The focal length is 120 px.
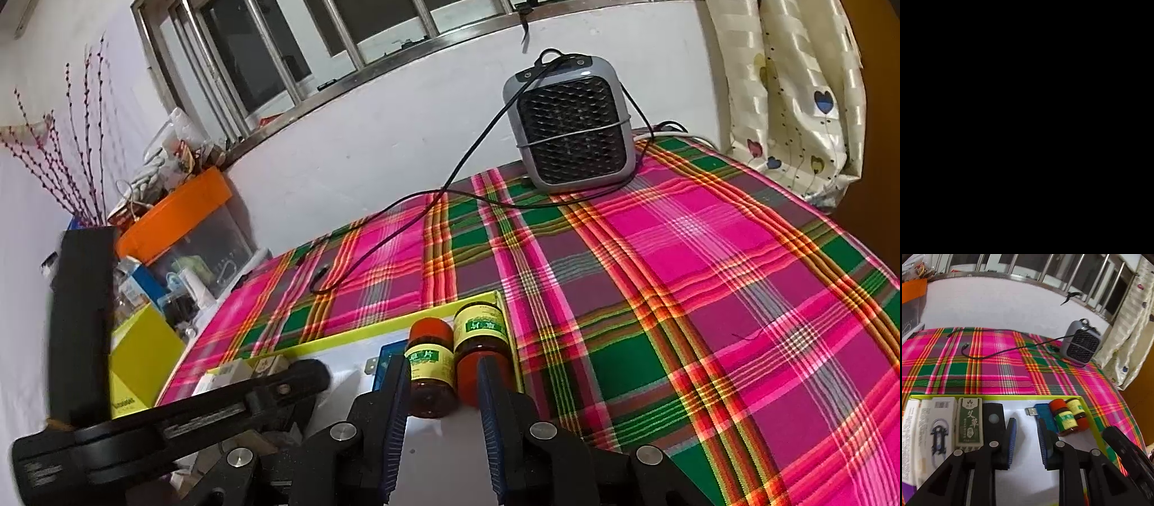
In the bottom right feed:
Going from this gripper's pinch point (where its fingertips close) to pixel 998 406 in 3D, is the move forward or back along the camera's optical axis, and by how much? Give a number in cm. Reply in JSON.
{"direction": "forward", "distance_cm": 2.2}

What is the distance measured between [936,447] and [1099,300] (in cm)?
93.9

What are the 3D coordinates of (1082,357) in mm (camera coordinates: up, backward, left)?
(74, -349, -175)

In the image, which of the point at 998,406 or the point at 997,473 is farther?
the point at 998,406

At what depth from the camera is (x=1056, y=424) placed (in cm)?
16.2

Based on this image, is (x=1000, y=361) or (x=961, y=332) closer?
(x=1000, y=361)

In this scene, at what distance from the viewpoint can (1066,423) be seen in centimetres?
15.3

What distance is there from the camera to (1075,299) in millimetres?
474

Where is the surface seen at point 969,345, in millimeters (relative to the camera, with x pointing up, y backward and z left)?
(92, -272, 151)

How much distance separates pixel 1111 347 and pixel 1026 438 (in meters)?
0.770

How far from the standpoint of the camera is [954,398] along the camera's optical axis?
0.113 meters

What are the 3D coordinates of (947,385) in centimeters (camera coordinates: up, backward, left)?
(-0.6, -17.2, 14.0)

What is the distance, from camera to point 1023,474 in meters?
0.114

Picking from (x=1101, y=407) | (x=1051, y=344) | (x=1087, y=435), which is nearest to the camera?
(x=1087, y=435)

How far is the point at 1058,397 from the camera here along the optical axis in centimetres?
18.7

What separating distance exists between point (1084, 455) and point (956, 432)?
12.0cm

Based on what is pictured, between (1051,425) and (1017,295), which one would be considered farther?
(1017,295)

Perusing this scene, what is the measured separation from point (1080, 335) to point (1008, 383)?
0.247 m

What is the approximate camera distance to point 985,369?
227 millimetres

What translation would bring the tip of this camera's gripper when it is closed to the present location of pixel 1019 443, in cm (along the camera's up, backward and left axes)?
(-3.9, -1.5, 1.0)

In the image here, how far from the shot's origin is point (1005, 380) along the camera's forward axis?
0.223m

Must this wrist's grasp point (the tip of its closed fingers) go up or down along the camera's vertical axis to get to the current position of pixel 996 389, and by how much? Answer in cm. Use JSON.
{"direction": "up", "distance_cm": 2.9}

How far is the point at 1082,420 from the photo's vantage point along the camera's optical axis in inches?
6.60

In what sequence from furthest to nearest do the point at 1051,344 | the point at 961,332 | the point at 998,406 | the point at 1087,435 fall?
the point at 1051,344
the point at 961,332
the point at 1087,435
the point at 998,406

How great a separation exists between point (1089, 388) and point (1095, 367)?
17.3 centimetres

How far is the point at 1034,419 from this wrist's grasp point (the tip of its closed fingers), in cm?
5.3

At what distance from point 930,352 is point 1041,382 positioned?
0.285m
